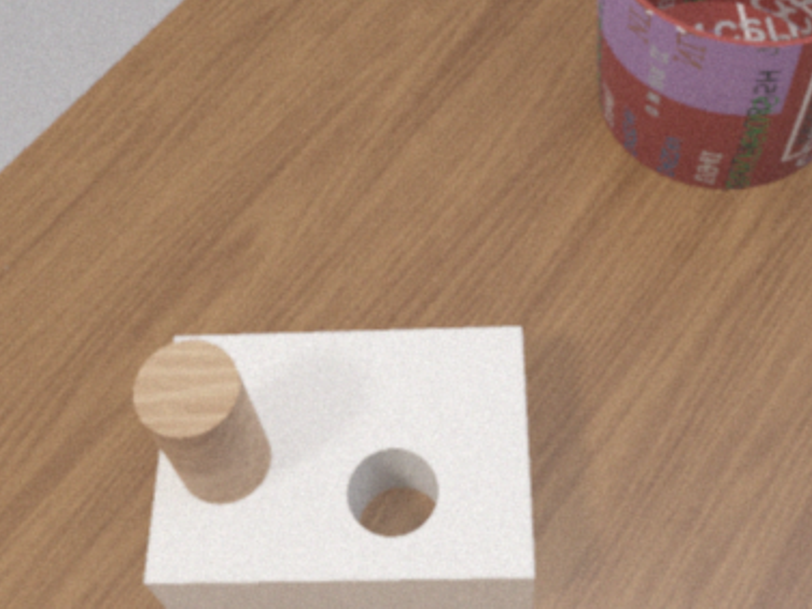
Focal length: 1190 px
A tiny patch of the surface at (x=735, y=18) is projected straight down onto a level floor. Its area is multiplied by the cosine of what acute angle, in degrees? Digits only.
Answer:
0
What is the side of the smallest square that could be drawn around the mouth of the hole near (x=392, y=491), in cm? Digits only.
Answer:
3
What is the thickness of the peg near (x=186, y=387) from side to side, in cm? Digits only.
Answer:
3
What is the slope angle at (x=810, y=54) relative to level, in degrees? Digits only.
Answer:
90
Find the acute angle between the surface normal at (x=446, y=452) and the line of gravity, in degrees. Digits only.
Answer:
0
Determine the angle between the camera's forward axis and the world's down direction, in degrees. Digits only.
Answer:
29
